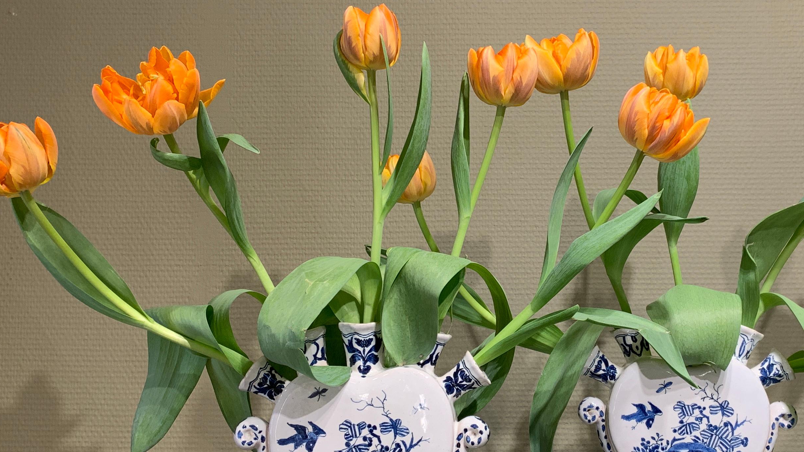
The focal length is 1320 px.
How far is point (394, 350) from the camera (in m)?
0.887
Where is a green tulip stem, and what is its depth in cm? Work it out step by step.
Position in the image: (112, 293)
Edge pixels: (22, 200), (227, 362)
Size in the image = sqrt((227 - 22)^2 + (362 - 200)^2) = 261 px
Real size: about 18.1 cm
Distance from the camera = focal length * real size / size in the image = 1320 * 18.1 / 261 = 91.5 cm
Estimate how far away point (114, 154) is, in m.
1.233
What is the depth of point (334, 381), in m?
0.865
